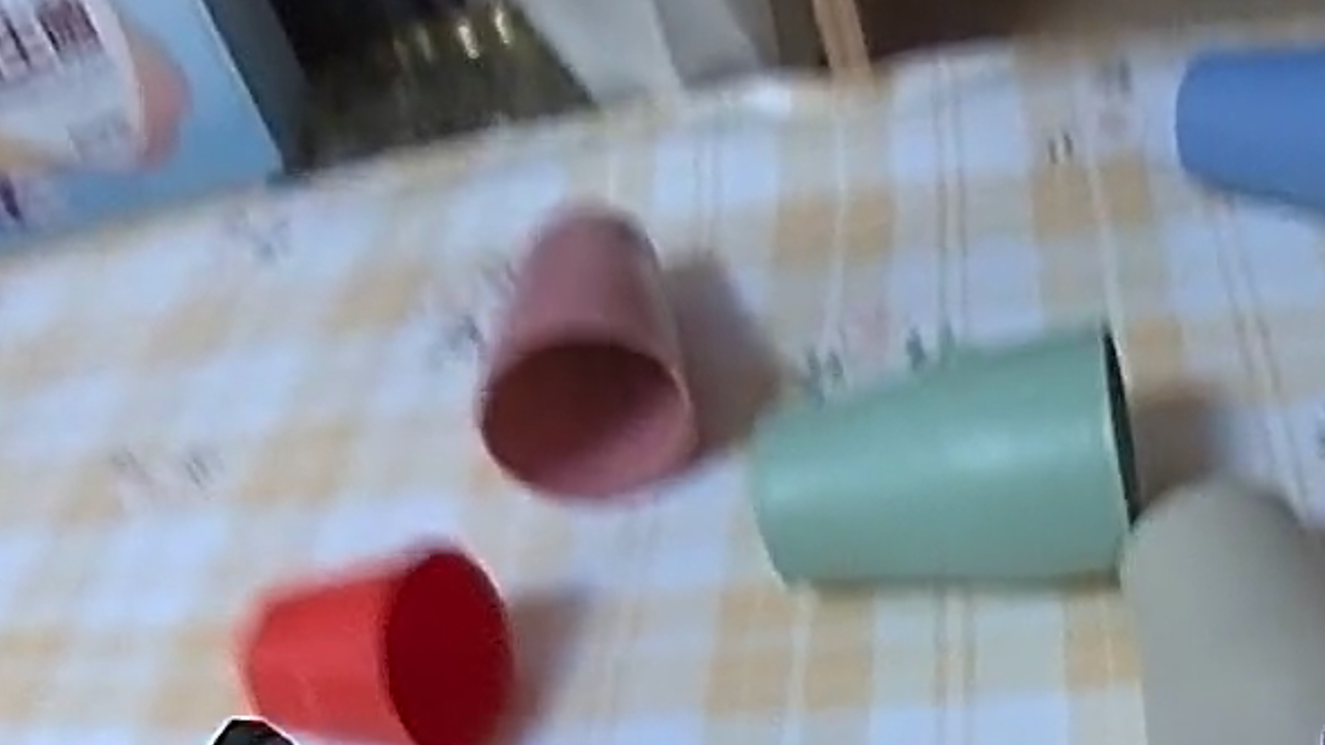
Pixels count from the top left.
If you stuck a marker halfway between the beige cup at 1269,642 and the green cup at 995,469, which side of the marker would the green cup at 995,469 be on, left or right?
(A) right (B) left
B

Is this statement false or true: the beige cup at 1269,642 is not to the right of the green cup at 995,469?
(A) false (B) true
A

